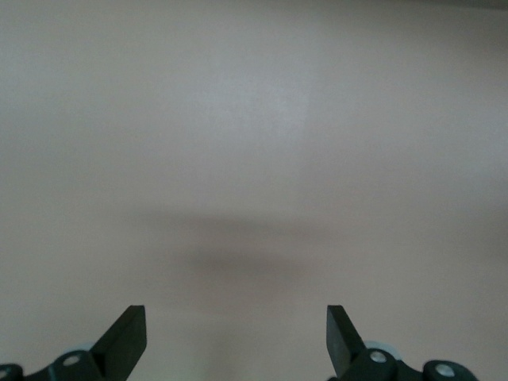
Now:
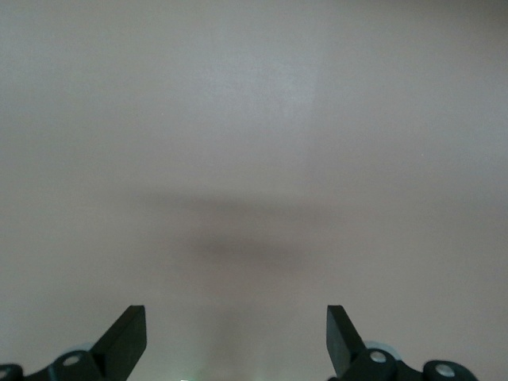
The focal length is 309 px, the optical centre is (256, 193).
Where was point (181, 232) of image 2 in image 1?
[177, 248]
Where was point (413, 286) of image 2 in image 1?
[405, 302]
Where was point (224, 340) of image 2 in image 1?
[219, 357]
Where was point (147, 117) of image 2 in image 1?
[146, 136]
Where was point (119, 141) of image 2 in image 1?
[118, 160]
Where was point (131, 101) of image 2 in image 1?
[131, 122]
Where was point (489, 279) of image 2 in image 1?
[480, 295]
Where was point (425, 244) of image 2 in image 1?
[415, 260]
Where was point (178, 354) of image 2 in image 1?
[172, 371]
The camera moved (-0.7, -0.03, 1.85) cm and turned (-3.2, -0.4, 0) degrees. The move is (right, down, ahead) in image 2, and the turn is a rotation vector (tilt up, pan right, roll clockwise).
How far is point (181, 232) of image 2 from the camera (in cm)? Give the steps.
Match in image 1: (177, 248)
Lens distortion: small
Without the rotation = (177, 248) rotated by (3.2, 0.4, 0) degrees = (180, 230)
Shift in y = 230 - 232 = -2 px, too small to triangulate
Depth ≈ 60.0 cm
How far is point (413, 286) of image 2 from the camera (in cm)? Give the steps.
Match in image 1: (405, 302)
Lens distortion: small
Without the rotation = (405, 302) rotated by (3.2, 0.4, 0) degrees = (405, 283)
Shift in x = 405 - 413 = -8 px, too small to triangulate
Depth ≈ 62.8 cm
